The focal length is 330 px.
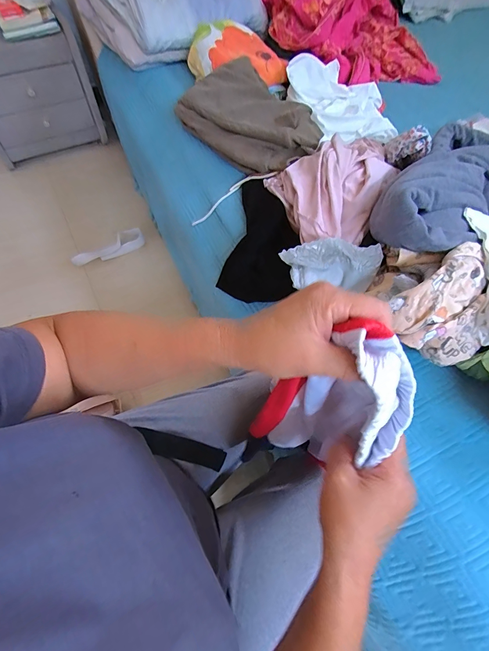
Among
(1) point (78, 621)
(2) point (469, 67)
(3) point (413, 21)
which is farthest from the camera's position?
(3) point (413, 21)

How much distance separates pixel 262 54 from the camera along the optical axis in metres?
1.005

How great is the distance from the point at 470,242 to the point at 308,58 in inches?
32.17

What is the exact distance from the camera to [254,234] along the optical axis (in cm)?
73.4

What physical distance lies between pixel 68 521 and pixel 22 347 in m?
0.138

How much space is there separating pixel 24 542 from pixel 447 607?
58.5cm

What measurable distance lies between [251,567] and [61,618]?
11.30 inches

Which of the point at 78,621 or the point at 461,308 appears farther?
the point at 461,308

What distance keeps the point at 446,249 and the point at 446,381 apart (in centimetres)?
24.4

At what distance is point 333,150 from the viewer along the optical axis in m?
0.692

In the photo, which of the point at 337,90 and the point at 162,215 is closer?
the point at 337,90

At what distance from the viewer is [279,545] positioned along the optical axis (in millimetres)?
428

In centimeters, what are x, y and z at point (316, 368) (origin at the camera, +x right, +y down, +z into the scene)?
(5.3, 3.1, 24.0)

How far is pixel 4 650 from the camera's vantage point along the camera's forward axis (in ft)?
0.513

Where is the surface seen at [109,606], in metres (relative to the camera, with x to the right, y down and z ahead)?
(-0.087, 0.181, 0.210)

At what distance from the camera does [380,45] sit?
114.6 cm

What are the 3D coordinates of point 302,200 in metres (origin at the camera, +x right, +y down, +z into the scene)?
(0.121, -0.261, 0.683)

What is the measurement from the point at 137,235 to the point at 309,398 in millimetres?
1204

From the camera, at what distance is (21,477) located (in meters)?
0.212

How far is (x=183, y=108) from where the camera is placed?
88.9cm

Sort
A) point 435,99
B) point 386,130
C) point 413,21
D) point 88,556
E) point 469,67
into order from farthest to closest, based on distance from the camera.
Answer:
point 413,21 → point 469,67 → point 435,99 → point 386,130 → point 88,556

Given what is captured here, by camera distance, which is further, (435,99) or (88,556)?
(435,99)

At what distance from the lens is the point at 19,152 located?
1.473m
